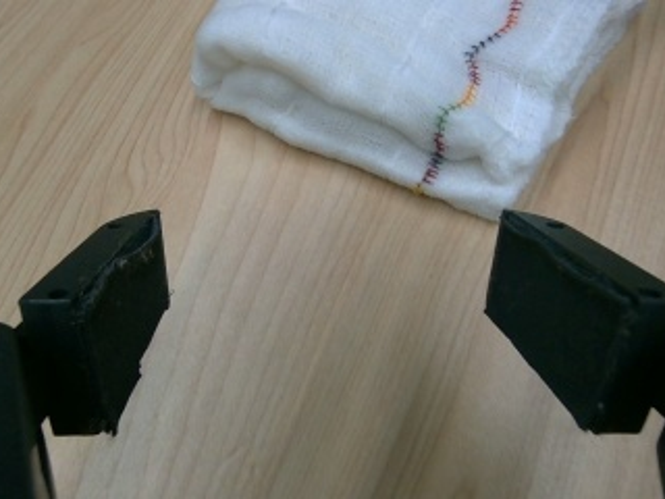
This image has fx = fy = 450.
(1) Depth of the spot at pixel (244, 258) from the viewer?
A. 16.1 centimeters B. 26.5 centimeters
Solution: A.
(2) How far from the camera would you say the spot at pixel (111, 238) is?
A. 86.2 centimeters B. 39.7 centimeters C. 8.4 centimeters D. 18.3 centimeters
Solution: C.
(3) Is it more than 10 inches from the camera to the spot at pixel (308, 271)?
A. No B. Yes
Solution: A.
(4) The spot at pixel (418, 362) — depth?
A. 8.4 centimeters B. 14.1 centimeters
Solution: B.
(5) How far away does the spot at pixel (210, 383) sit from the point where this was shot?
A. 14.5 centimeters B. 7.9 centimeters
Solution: A.
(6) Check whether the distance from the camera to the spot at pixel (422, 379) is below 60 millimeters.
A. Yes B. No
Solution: B.
